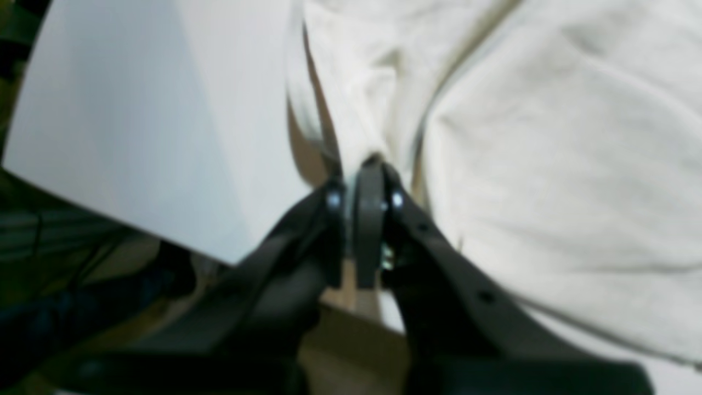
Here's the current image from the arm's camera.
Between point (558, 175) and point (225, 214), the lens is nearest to point (558, 175).
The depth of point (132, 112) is 15.0cm.
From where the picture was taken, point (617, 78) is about 11.7cm away.
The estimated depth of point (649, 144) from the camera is 11.6cm.
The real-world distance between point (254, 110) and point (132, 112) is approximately 6.6cm.
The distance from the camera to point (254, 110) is 14.0cm.
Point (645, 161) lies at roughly 11.6cm from the camera.
